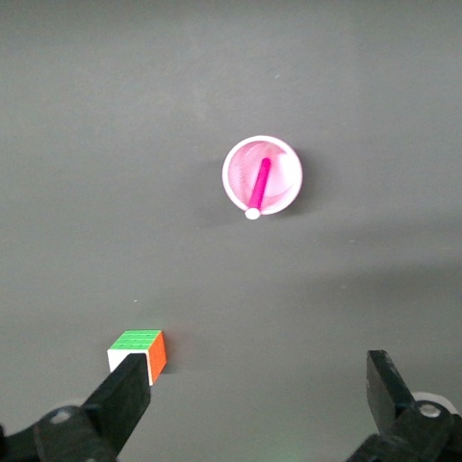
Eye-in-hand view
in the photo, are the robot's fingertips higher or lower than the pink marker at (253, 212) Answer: lower
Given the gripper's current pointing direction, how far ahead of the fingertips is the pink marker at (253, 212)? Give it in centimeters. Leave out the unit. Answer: 26.8
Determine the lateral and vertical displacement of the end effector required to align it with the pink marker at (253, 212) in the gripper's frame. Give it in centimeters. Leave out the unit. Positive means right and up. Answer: [-2.4, 6.5]
